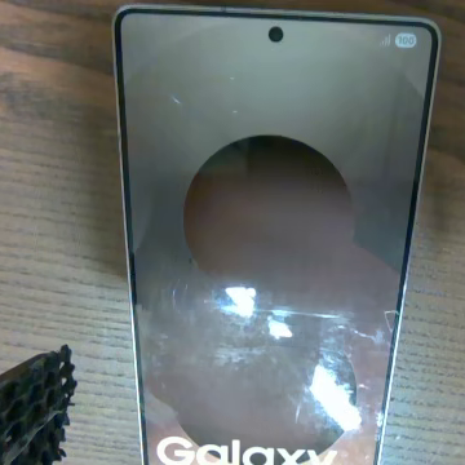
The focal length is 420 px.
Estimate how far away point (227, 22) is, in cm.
9.5
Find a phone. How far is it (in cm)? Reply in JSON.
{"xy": [274, 98], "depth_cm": 10.0}
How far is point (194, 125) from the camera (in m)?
0.10
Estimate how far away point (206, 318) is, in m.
0.12
